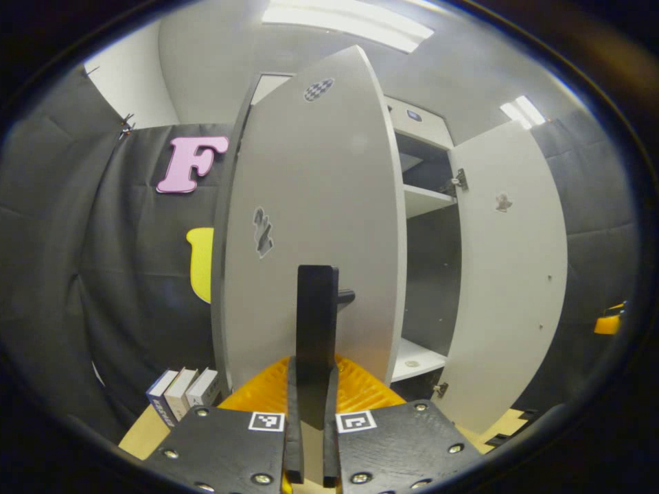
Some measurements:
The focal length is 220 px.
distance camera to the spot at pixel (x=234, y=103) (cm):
158.2
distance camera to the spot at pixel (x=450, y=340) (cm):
42.0
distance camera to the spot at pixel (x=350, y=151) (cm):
15.2
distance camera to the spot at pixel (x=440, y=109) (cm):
37.5
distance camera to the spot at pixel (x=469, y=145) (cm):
37.2
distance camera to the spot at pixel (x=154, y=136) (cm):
61.2
